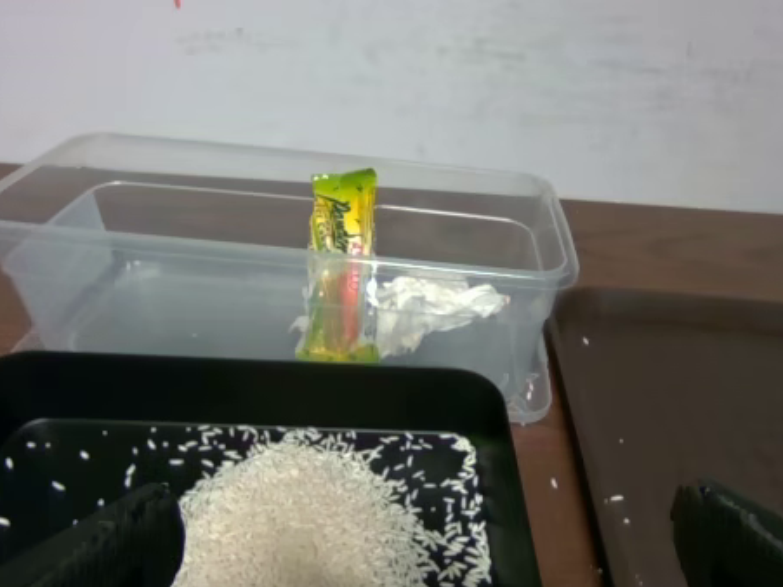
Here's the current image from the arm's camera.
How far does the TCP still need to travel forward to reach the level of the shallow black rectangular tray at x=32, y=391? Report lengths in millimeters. 176 millimeters.
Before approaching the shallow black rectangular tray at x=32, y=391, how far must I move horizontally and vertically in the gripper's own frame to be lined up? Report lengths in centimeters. Left: 20.8 centimeters; down: 9.6 centimeters.
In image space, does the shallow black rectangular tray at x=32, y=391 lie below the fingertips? No.
